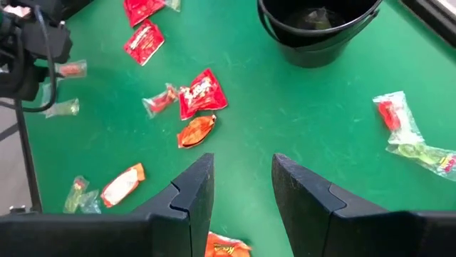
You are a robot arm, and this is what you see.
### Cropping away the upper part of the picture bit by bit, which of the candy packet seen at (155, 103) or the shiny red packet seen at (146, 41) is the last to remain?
The candy packet.

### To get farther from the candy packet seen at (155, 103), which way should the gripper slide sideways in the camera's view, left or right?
Right.

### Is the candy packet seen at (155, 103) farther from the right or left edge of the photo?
Right.

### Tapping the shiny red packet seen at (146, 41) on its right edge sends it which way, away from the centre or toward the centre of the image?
Away from the centre.

